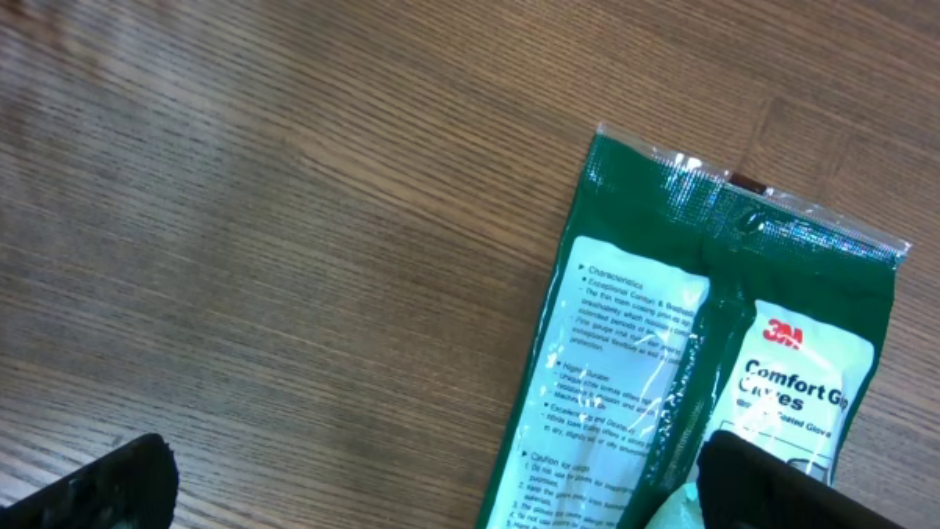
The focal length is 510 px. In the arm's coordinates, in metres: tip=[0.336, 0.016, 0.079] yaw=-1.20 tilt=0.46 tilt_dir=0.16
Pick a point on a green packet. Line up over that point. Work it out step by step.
Green packet: at (712, 327)
Spot straight below the gripper: (412, 373)
Error right in the picture ≈ 0.109 m
Error up in the picture ≈ 0.018 m
Picture right, in the arm's axes = (cos(yaw), sin(yaw)) = (cos(-1.20), sin(-1.20)) = (0.362, -0.932)
Picture up, in the arm's axes = (-sin(yaw), cos(yaw)) = (0.932, 0.362)
Move = error right * picture right + error up * picture up = 0.109 * (0.362, -0.932) + 0.018 * (0.932, 0.362) = (0.056, -0.095) m
New position = tip + move = (0.336, 0.016) + (0.056, -0.095) = (0.392, -0.079) m
Distance to move = sqrt(0.056^2 + (-0.095)^2) = 0.110 m
Lined up already (within 0.02 m)? 0.110 >= 0.02, so no
